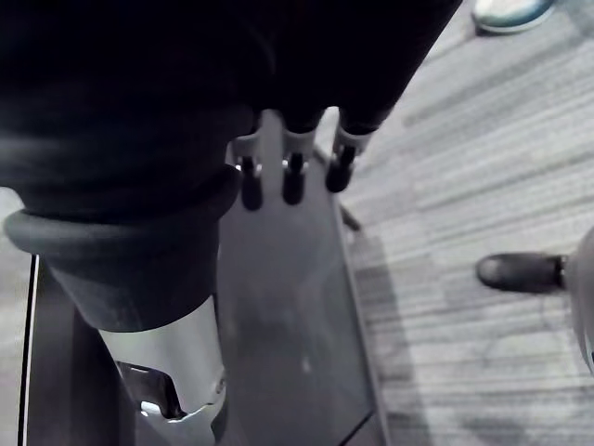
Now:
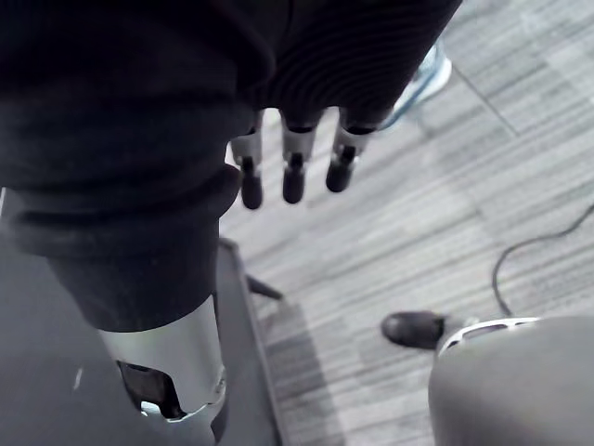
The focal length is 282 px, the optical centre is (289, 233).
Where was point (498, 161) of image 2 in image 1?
out of view
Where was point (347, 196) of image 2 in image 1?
[459, 111]
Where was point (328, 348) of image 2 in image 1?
[407, 284]
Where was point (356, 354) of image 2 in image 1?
[441, 293]
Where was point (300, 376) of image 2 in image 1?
[372, 305]
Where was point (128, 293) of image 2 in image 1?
on the gripper
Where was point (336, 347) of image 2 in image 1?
[417, 283]
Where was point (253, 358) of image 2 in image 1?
[340, 278]
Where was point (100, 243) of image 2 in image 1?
on the gripper
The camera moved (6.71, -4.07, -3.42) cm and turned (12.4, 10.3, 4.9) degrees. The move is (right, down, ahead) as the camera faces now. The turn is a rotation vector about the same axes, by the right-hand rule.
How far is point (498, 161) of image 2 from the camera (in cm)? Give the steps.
Match in image 1: out of view, so can't triangulate
Depth by eye ≈ 58.6 cm
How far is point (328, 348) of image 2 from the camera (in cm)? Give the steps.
Match in image 1: (407, 284)
Lens distortion: small
Without the rotation = (407, 284) rotated by (-12.4, -10.3, -4.9) degrees = (362, 337)
Parallax in x = 362 − 328 = 34 px
Pixels from centre = 362 − 289 = 73 px
Depth = (focal length × move right − pixels from centre × move ahead) ÷ parallax = (282 × 6.71 − 73 × (-3.42)) ÷ 34 = (1892.22 − (-249.66)) ÷ 34 = 2141.88 ÷ 34 = 63.0 cm
